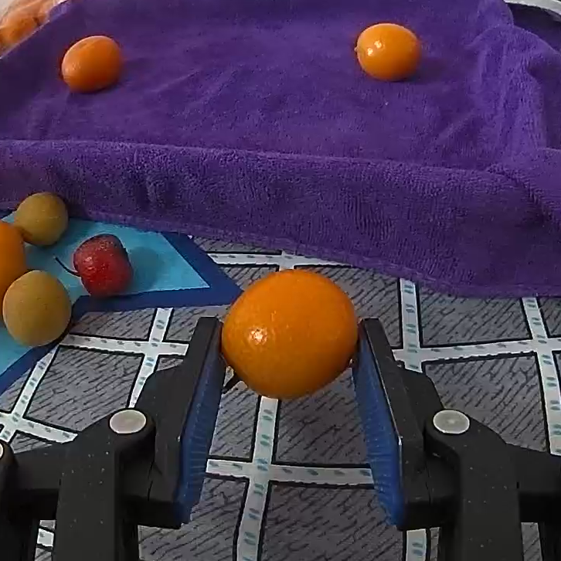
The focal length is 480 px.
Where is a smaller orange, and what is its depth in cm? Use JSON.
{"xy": [289, 332], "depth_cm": 10.2}
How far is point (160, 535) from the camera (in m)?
0.10
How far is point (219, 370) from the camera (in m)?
0.10
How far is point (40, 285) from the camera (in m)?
0.15
